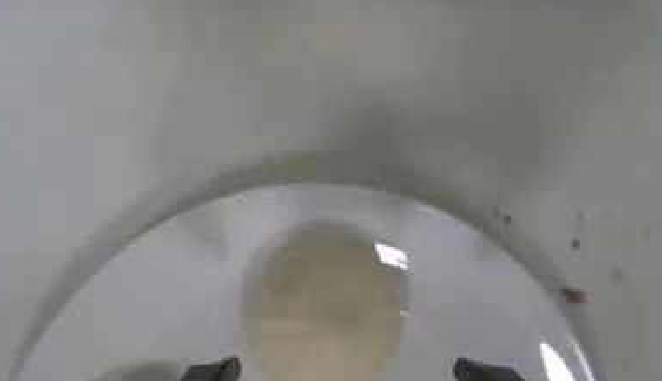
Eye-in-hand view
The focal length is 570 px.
the spot at x=485, y=42 distance from viewpoint:
0.317 m.
range to the spot at x=610, y=32:
0.327 m.
the spot at x=152, y=261 or the spot at x=419, y=30 nearer camera:
The spot at x=152, y=261.
depth of the spot at x=536, y=366:
0.286 m.
estimated 3D distance, the spot at x=315, y=200 to the spot at x=610, y=32:
0.196 m.
